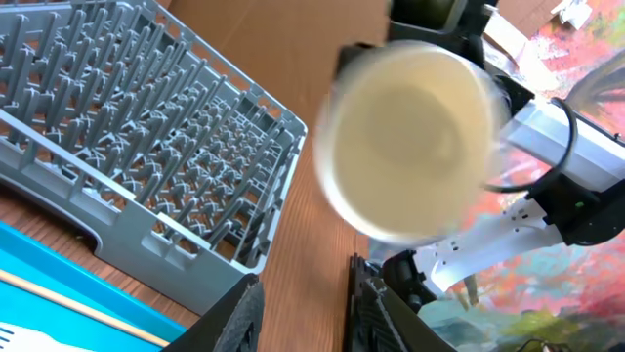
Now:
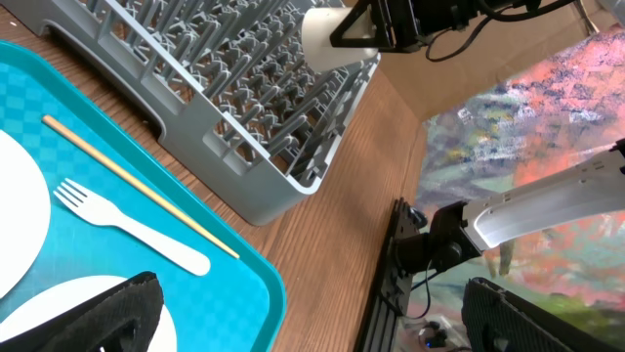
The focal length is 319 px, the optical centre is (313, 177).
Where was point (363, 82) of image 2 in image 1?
[294, 155]
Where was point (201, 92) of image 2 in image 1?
[133, 199]
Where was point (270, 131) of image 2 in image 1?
[212, 219]
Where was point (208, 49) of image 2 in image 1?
[140, 153]
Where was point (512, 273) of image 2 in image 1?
[481, 300]
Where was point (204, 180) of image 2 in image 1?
[149, 283]
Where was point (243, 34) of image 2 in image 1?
[174, 133]
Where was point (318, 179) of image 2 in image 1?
[263, 257]
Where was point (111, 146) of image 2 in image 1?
[42, 270]
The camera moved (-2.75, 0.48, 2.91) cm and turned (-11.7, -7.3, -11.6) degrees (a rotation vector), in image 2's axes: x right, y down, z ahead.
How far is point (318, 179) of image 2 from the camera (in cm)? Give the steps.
Match in image 1: (263, 257)
Lens distortion: small
Without the rotation = (263, 257) rotated by (11.7, 7.3, 11.6) degrees = (297, 183)
Parallax in x = 297 - 318 = -21 px
Pixels from centre = 297 - 313 = -16 px
Depth = (focal length · move right - pixels from centre · move ahead) / parallax = (319 · (-2.75) - (-16) · 2.91) / (-21) = (-877.25 - (-46.56)) / (-21) = -830.69 / (-21) = 39.6 cm
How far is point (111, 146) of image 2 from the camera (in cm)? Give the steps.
Match in image 1: (42, 270)
Lens distortion: small
Without the rotation = (42, 270) rotated by (11.7, 7.3, 11.6) degrees = (104, 152)
Parallax in x = 104 - 111 = -7 px, too small to triangulate
Estimated depth ≈ 33.3 cm
